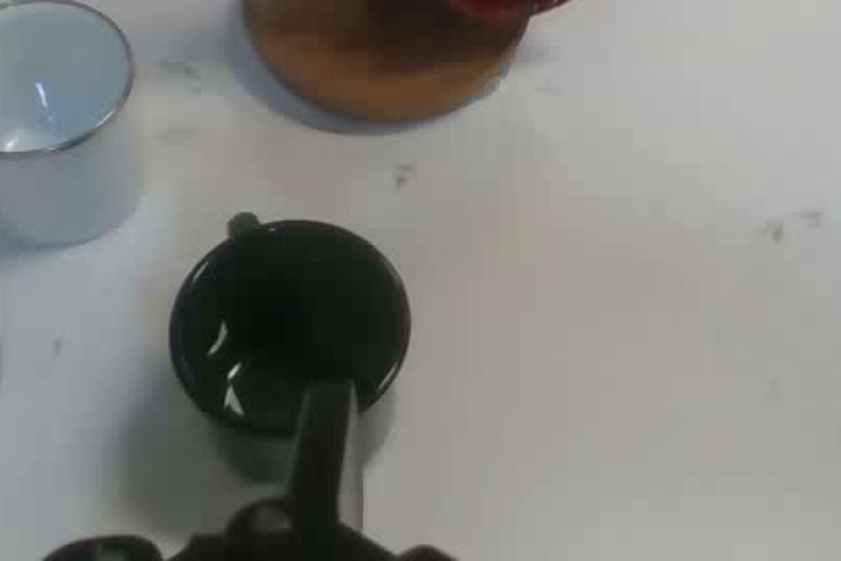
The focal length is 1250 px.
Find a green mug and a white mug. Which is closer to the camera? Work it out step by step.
Green mug: at (289, 325), depth ≈ 51.7 cm
White mug: at (34, 109), depth ≈ 57.4 cm
Comparison: 51.7 < 57.4
Closer: green mug
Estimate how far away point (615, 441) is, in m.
0.533
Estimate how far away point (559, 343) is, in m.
0.557
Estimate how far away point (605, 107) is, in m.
0.630
